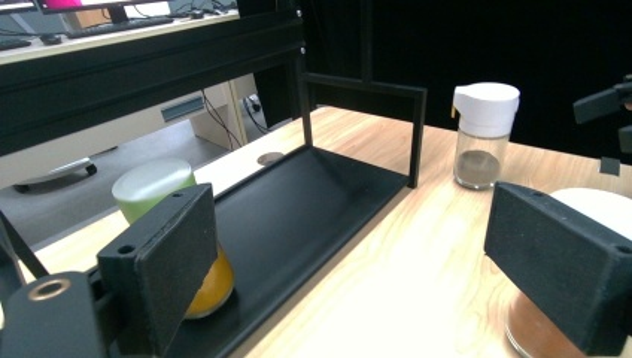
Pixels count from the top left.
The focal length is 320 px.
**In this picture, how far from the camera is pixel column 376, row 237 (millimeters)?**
381 mm

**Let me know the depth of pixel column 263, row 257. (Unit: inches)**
14.1 in

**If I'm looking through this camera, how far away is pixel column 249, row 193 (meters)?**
0.473 m

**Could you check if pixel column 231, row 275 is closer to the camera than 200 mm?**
no

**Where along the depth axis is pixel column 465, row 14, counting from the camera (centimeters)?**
68.9 cm

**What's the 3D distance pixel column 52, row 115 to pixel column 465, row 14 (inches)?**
29.5 in

